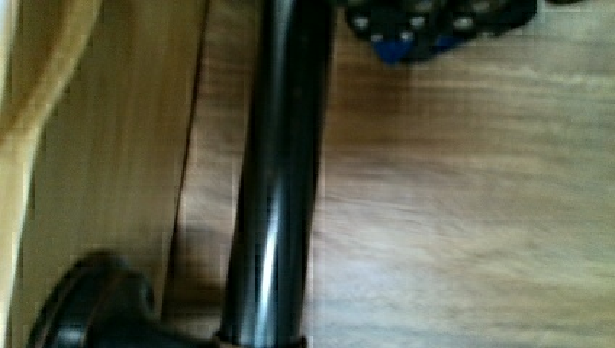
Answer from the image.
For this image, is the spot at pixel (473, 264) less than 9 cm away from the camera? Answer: nope
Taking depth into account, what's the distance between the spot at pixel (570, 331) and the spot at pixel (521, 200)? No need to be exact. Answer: roughly 5 cm
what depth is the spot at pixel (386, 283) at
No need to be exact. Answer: roughly 18 cm
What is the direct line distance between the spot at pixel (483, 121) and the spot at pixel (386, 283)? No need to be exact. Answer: roughly 8 cm
